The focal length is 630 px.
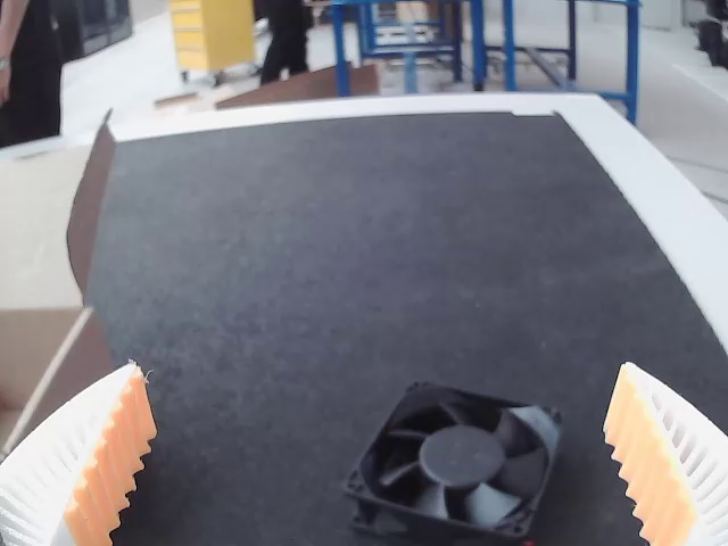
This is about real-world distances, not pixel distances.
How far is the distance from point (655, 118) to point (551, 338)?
389.3 centimetres

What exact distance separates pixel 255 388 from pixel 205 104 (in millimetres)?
4363

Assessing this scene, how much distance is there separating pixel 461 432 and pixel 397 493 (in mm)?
48

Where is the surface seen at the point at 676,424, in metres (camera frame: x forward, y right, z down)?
(0.104, 0.058, 0.026)

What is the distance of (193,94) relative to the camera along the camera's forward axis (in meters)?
4.725

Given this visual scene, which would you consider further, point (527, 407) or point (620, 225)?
point (620, 225)

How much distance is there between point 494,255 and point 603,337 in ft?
0.475

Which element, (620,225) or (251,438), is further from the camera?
(620,225)

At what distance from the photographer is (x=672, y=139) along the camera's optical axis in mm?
3360

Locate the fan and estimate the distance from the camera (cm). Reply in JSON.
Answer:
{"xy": [457, 464], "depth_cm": 29.9}

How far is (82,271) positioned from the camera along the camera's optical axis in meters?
0.343

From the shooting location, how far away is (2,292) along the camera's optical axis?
34.5cm

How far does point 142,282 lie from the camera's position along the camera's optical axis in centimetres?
54.8

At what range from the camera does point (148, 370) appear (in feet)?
1.424

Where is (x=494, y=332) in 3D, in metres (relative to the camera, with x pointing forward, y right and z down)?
(0.448, 0.088, 0.033)

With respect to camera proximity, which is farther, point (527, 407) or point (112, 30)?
point (112, 30)

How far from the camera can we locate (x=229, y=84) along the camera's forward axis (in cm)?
499.1

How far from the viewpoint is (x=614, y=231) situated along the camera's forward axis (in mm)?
575
